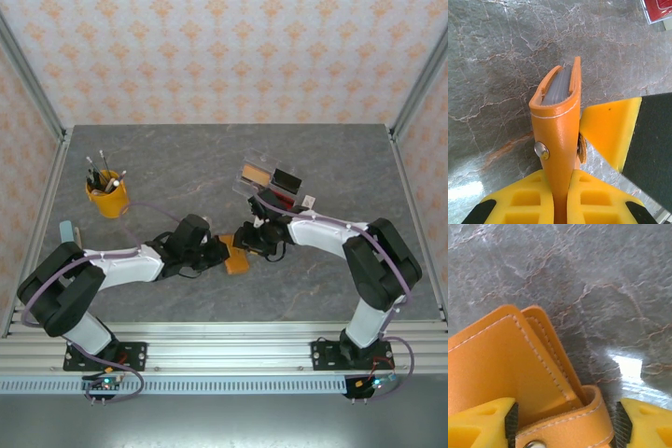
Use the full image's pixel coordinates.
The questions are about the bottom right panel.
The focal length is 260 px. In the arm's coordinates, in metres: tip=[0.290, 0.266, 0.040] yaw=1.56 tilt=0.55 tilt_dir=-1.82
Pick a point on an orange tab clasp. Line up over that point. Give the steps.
Orange tab clasp: pixel (565, 440)
Where the gripper would land: (569, 409)
Error right in the image: about 0.002 m
Error up in the image: about -0.009 m
Image right, in the arm's axes = (cos(yaw), sin(yaw)) = (cos(1.56), sin(1.56)) = (0.011, 1.000)
Image up, in the arm's axes = (-sin(yaw), cos(yaw)) = (-1.000, 0.011)
Move = error right * image right + error up * image up = 0.002 * (0.011, 1.000) + (-0.009) * (-1.000, 0.011) = (0.009, 0.002) m
Goal = tip + move = (0.290, 0.266) + (0.009, 0.002) = (0.299, 0.268) m
Distance to move = sqrt(0.009^2 + 0.002^2) = 0.009 m
Already lined up (within 0.02 m)? 0.009 < 0.02, so yes
